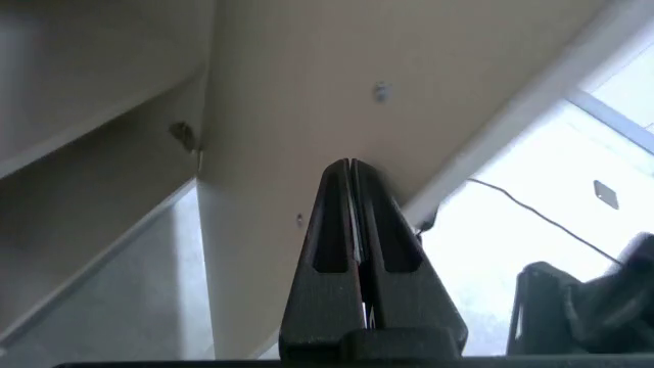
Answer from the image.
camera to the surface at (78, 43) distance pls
39.4 cm
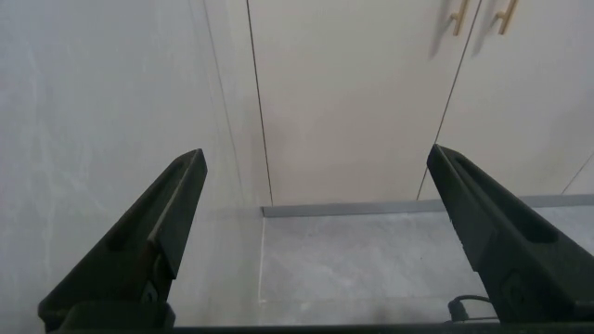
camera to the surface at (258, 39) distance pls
52.5 cm
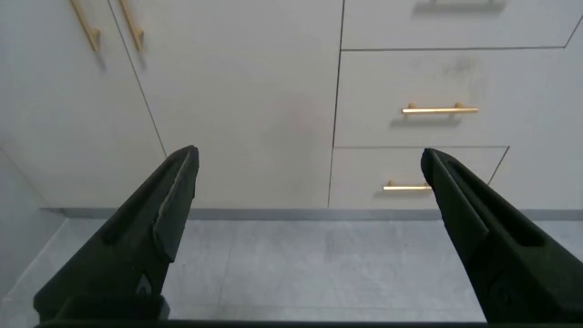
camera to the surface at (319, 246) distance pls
79.8 cm
